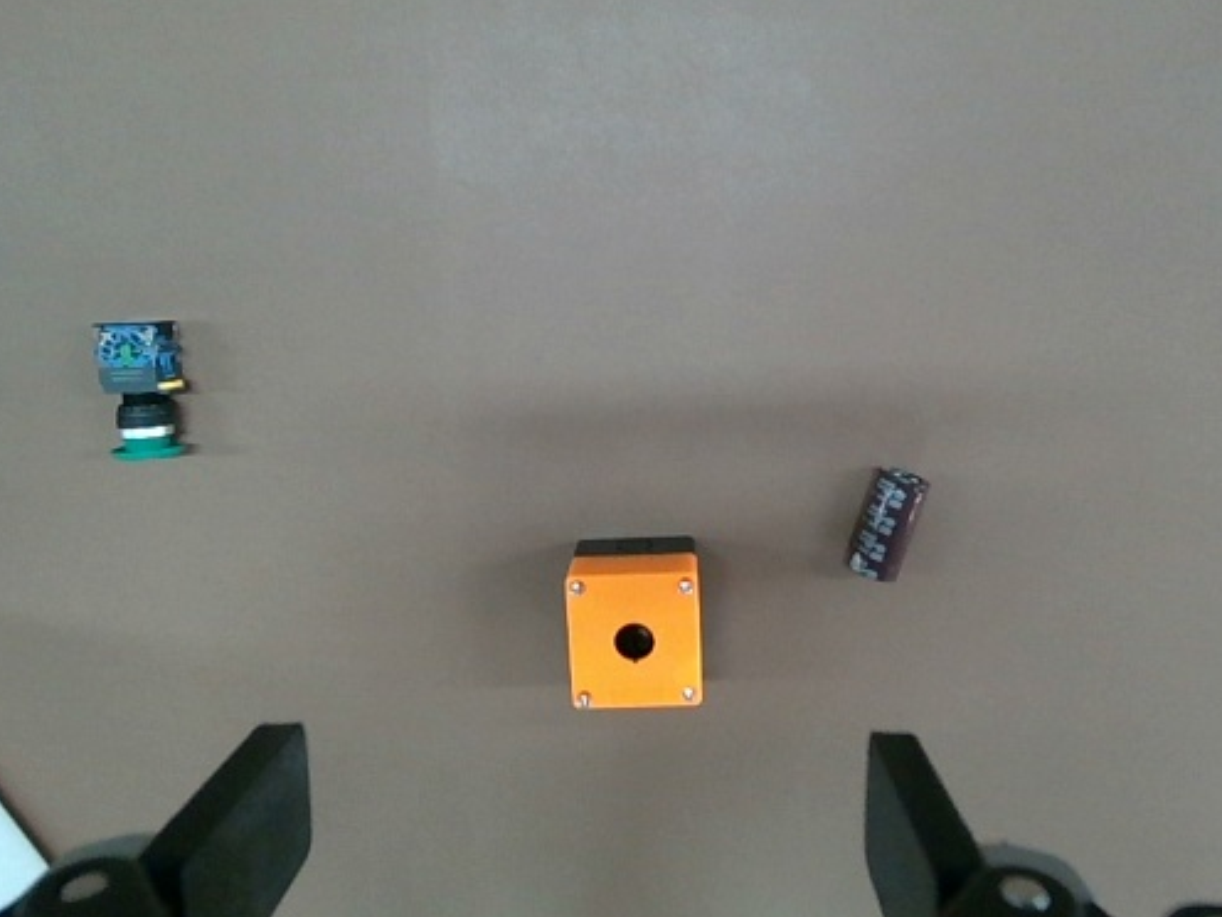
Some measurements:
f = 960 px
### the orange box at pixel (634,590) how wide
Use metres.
0.071

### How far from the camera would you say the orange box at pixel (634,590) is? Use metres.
0.515

